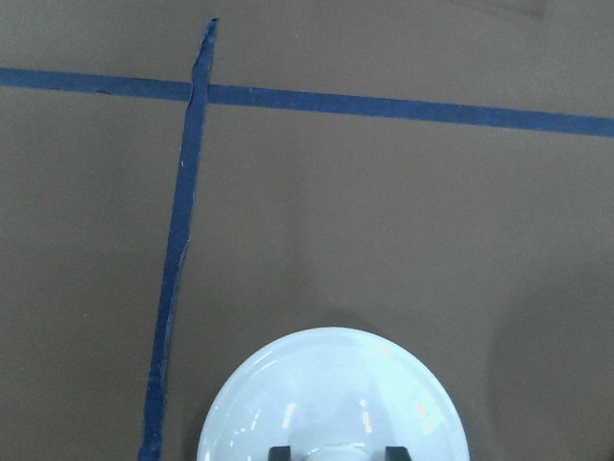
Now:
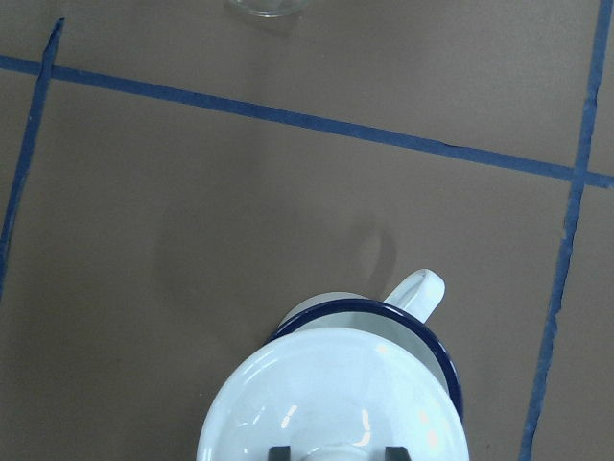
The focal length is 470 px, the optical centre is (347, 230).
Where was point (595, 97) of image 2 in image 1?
out of view
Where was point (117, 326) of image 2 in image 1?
hidden
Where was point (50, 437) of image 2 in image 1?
out of view
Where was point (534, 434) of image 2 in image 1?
out of view
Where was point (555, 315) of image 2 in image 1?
out of view
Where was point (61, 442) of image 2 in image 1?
out of view
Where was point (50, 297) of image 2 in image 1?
hidden
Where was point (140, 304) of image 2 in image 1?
hidden
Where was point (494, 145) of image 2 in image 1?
out of view
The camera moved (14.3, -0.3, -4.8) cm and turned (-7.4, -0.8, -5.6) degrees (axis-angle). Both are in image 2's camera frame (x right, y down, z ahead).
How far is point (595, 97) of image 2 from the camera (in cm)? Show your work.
In image 1: out of view, so can't triangulate
Depth by eye ≈ 33.1 cm
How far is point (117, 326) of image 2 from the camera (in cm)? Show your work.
In image 1: hidden, so can't triangulate
Depth by eye ≈ 31.4 cm
